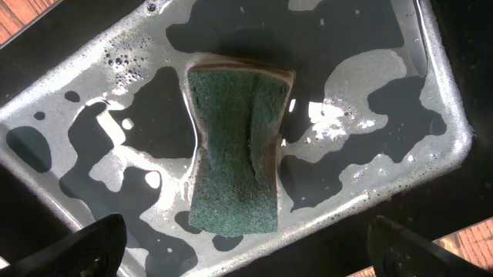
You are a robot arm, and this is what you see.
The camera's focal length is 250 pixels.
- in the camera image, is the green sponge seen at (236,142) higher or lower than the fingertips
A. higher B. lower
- A
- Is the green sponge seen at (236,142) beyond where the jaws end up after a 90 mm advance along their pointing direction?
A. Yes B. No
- B
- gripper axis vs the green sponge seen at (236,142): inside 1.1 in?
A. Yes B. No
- A
